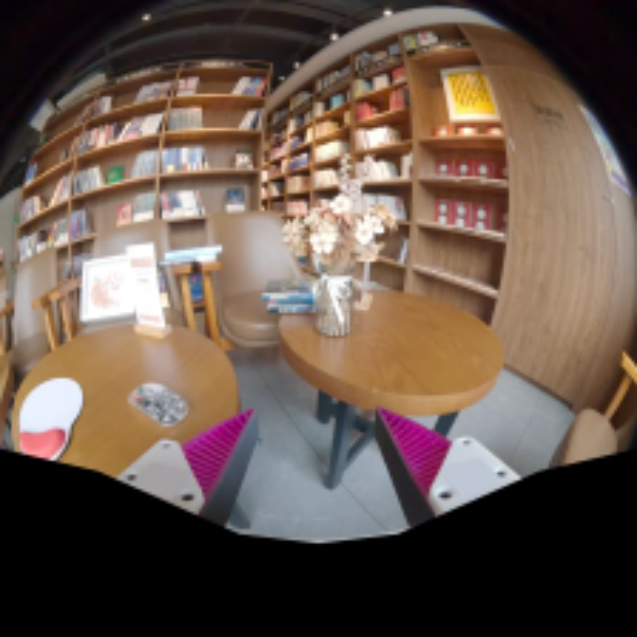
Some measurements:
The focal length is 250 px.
Prompt: Has pixel (x=120, y=291) got more than 5 ft of space between it and the camera? Reply YES or NO.
Response: NO.

Prompt: please estimate depth for pixel (x=425, y=223)
[feet] A rough figure will do. Digits only.
Response: 6

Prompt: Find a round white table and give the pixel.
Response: No round white table in this image.

Prompt: Tell me whether pixel (x=402, y=169) is closer to the camera than the grey floor near (x=314, y=470). Reply YES or NO.
Response: NO.

Prompt: From this vantage point, how far off is the grey armchair near (x=257, y=271) (feet)? A rough figure will do. Digits only.
Response: 4

Prompt: Who's closer to the camera, pixel (x=413, y=254) or the round wooden table near (x=413, y=348)?
Response: round wooden table near (x=413, y=348)

